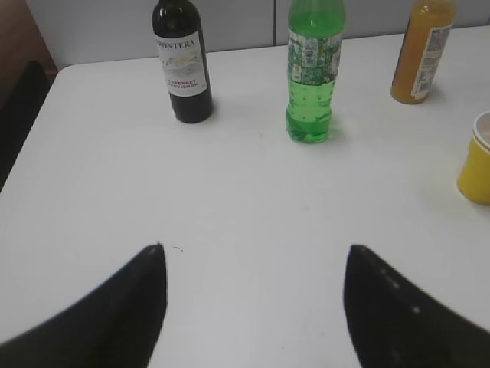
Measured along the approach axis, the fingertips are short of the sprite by 31 centimetres.
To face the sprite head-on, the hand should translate 7 centimetres to the right and 4 centimetres up.
